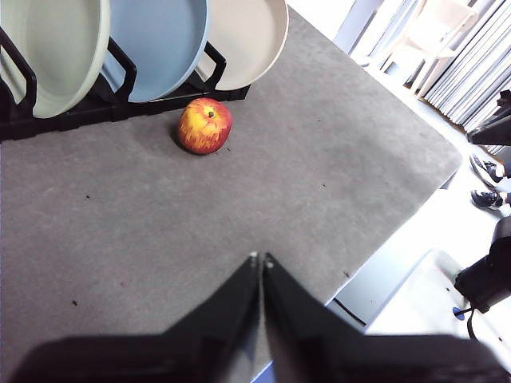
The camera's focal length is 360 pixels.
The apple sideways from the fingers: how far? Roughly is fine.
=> Probably 7 cm left.
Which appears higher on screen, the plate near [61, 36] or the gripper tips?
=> In the picture, the plate near [61, 36] appears higher than the gripper tips.
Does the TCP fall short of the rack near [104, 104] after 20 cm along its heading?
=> Yes.
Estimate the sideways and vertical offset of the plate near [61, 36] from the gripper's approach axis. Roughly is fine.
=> The gripper should go 23 cm left and 9 cm up.
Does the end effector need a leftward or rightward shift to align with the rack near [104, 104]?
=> Left!
